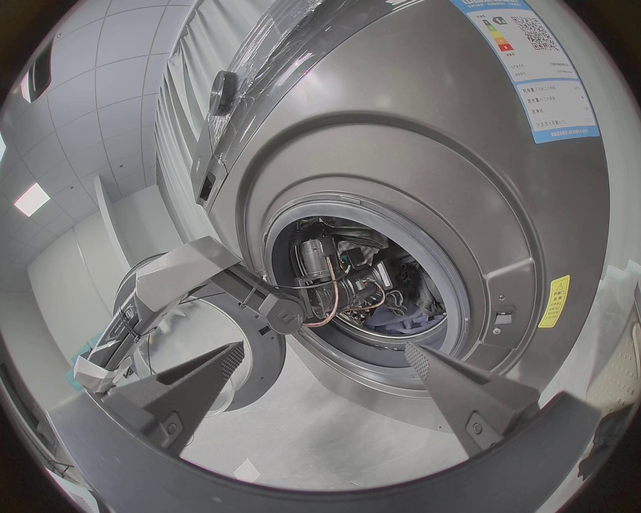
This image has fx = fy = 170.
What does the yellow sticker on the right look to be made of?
Paper or thin plastic
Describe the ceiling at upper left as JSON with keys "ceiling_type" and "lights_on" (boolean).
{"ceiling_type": "white panel tiles", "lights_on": true}
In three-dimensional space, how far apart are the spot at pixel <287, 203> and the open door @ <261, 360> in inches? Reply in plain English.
The direct distance between the spot at pixel <287, 203> and the open door @ <261, 360> works out to 14.3 inches.
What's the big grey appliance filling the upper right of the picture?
It's a front-loading washing machine.
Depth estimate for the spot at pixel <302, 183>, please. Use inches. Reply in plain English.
Relative to the camera, the spot at pixel <302, 183> sits at a depth of 6.9 inches.
